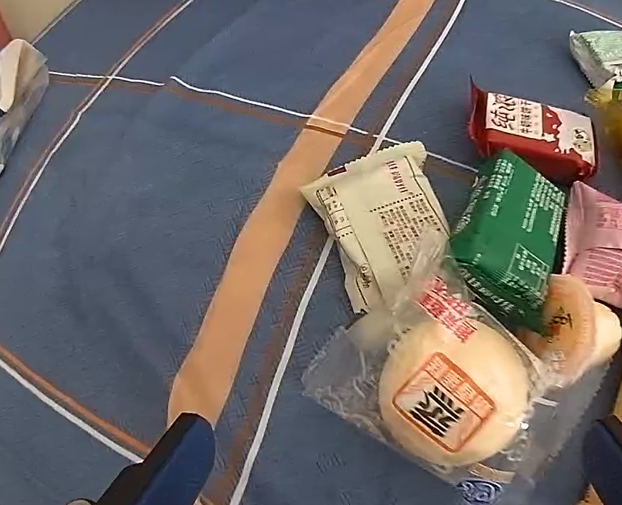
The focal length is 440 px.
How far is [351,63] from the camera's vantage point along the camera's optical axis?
1.050ft

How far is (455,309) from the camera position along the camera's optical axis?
0.513 feet

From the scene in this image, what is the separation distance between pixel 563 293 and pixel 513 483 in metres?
0.084

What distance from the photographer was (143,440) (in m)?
0.204

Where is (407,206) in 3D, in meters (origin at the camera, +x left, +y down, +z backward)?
(-0.048, -0.023, -0.217)

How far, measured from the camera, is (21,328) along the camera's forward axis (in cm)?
26.7

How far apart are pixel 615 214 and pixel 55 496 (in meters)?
0.340

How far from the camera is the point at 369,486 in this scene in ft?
0.552

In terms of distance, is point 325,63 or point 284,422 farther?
point 325,63

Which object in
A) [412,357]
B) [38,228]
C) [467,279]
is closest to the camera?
[412,357]

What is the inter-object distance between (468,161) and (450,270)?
10.0 cm

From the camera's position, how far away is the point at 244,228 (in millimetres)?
257

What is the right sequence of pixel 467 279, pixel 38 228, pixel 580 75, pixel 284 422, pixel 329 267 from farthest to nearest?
1. pixel 38 228
2. pixel 580 75
3. pixel 329 267
4. pixel 284 422
5. pixel 467 279

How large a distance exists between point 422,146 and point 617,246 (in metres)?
0.120

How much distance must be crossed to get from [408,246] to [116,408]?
17.9 cm

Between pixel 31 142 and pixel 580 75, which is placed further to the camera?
pixel 31 142

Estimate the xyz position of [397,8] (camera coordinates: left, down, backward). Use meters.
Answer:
(-0.069, -0.228, -0.358)

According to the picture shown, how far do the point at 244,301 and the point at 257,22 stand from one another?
0.307m

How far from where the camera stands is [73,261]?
28.4 centimetres

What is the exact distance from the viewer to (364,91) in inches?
11.77

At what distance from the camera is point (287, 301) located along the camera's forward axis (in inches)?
8.86

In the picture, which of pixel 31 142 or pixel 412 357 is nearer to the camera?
pixel 412 357

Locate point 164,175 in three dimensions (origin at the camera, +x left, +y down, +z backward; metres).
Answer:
(0.107, -0.056, -0.302)
